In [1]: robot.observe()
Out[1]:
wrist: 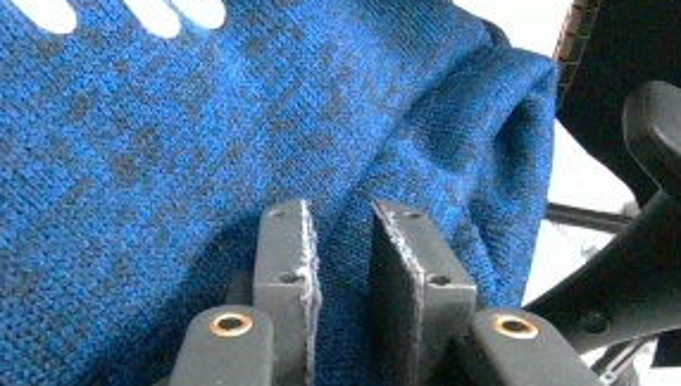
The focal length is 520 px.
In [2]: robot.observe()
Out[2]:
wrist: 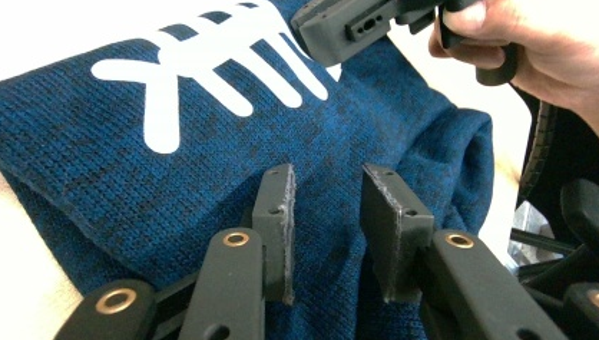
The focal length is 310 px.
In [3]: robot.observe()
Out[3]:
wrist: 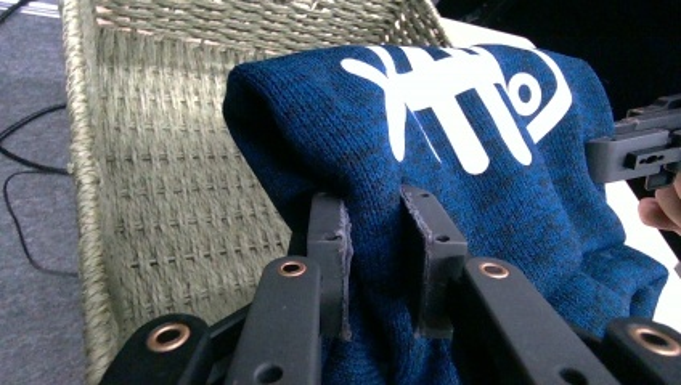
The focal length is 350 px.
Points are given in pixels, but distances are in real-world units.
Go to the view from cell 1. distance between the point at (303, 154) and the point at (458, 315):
0.08m
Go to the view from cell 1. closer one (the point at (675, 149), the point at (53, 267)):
the point at (53, 267)
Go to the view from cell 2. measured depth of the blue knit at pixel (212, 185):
0.09m
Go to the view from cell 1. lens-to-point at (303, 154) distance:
0.15m
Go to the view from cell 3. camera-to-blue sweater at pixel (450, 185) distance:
0.14m
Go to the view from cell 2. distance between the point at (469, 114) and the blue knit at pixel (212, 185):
0.18m
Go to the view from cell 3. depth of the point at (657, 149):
0.18m
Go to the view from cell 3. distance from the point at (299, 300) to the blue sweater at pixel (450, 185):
0.09m
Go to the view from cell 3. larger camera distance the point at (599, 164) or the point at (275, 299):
the point at (599, 164)
